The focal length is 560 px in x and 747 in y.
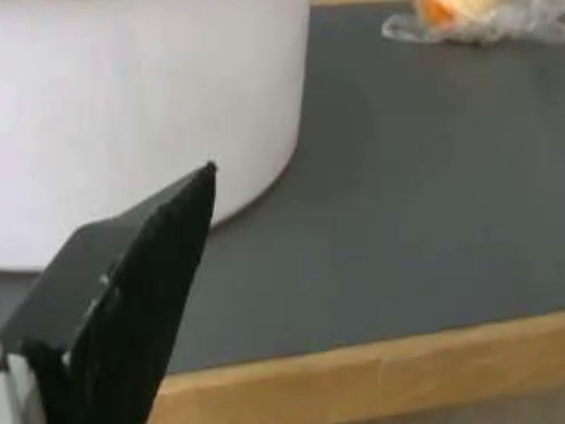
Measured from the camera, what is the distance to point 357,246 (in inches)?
9.36

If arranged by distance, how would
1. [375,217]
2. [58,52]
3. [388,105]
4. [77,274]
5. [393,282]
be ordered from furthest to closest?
[388,105]
[375,217]
[393,282]
[58,52]
[77,274]

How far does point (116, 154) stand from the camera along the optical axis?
0.211 metres

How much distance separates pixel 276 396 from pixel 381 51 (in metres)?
0.276

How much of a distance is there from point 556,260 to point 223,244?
142mm

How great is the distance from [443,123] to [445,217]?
0.285ft

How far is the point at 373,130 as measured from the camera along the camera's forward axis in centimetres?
32.0

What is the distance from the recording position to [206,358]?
200 mm

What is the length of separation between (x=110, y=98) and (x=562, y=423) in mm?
1215

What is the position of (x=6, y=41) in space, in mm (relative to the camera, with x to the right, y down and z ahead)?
(-83, -39, 185)

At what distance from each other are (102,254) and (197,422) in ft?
0.372

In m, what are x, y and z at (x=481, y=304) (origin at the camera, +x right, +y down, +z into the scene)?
(0.076, 0.027, 0.203)

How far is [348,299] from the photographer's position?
0.701 feet

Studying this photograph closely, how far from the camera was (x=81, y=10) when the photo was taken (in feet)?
0.602

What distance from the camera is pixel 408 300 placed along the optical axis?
0.210 metres

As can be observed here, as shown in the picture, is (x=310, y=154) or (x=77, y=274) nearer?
(x=77, y=274)

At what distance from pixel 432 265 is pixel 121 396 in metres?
0.155

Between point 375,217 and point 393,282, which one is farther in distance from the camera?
point 375,217

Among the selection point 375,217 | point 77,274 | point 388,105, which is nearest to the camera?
point 77,274

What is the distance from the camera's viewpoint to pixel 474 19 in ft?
1.343

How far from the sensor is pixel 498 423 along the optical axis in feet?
3.820

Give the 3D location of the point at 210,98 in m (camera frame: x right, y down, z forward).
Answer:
(-0.026, -0.032, 0.217)

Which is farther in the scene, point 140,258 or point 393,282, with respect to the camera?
point 393,282
